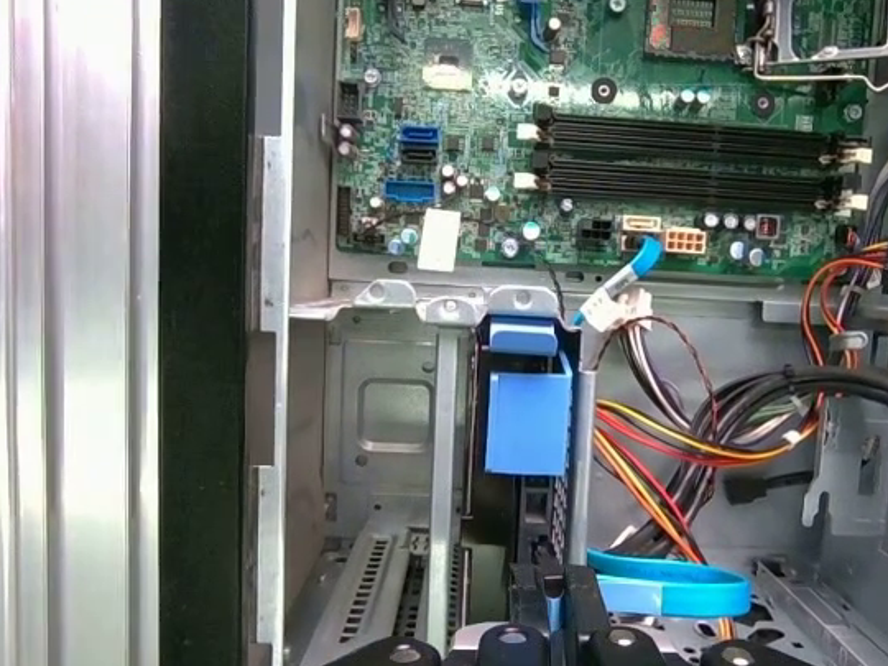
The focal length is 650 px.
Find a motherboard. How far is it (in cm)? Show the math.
Location: (558, 91)
Endpoints: (336, 95), (863, 111)
Size in pixels = √((863 - 336)² + (111 - 95)²) = 527 px
Actual size ≈ 24.4 cm
Distance from the camera = focal length · actual size / size in pixels = 650 · 24.4 / 527 = 30.1 cm
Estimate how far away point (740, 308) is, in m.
0.32
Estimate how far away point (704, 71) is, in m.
0.30
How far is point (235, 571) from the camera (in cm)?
14.9
